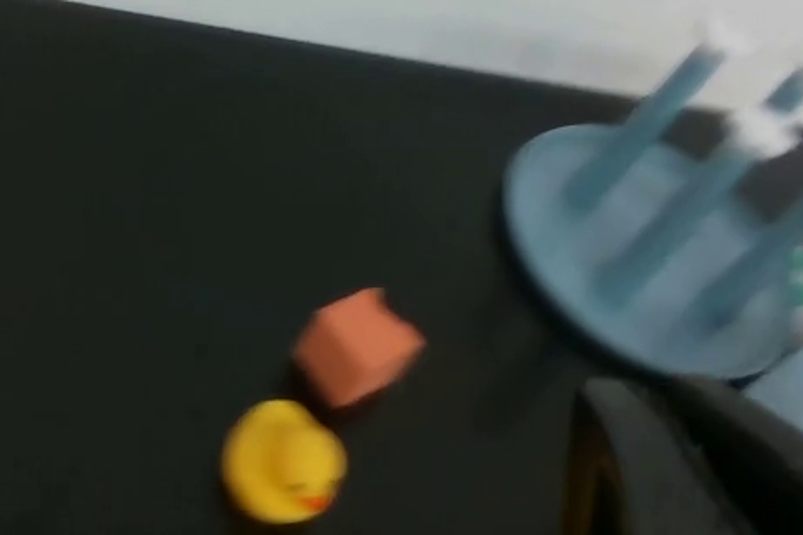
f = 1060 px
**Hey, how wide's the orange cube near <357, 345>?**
Just about 5.4 cm.

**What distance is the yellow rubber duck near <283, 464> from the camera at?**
Depth: 45.5 cm.

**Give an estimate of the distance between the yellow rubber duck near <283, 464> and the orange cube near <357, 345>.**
Around 8.1 cm, point to point.

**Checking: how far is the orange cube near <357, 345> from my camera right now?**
Maybe 51.4 cm.

